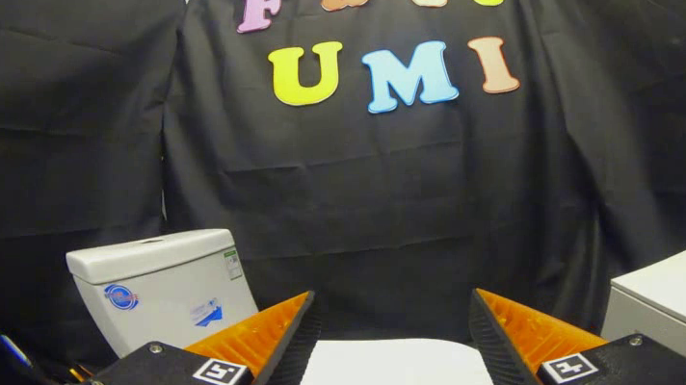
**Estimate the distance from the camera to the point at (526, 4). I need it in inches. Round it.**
44 inches

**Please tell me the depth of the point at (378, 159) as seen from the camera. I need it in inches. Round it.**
46 inches

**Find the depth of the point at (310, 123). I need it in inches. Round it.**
48 inches

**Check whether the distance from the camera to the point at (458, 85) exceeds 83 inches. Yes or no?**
no

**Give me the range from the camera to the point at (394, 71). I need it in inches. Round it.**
48 inches

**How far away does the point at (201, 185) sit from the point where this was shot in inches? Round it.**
46 inches

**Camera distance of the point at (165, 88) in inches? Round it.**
47 inches

